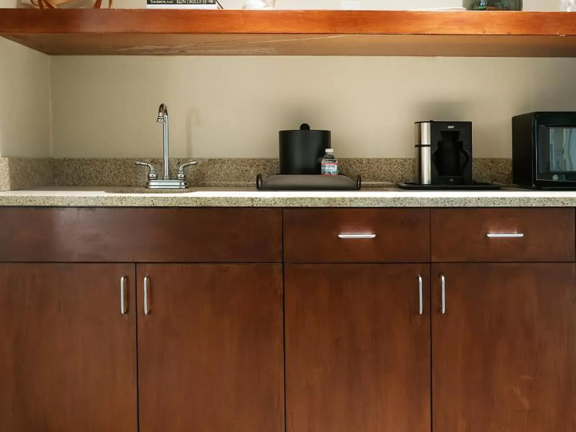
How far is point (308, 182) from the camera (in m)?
2.543
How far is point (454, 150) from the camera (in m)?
2.641
